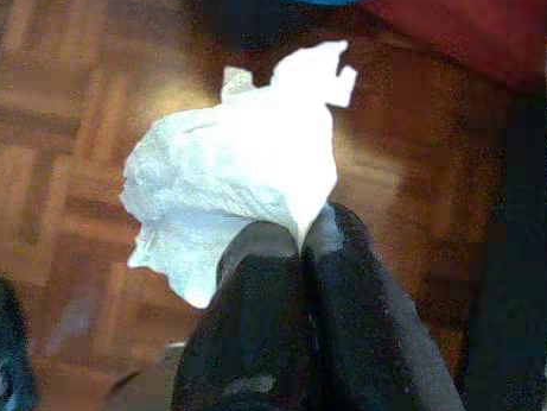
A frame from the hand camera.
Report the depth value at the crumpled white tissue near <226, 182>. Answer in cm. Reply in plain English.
9.0 cm, roughly.
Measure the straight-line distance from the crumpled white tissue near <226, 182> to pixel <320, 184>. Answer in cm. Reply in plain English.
Best guess: 1.8 cm.
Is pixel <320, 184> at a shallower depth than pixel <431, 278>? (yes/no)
yes
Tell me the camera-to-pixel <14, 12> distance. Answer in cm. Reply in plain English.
Roughly 65.6 cm.
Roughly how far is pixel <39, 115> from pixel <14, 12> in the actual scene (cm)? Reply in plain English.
About 14.8 cm.
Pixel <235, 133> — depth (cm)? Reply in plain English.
About 9.3 cm.
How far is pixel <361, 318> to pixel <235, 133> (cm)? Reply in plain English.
I get 4.7 cm.
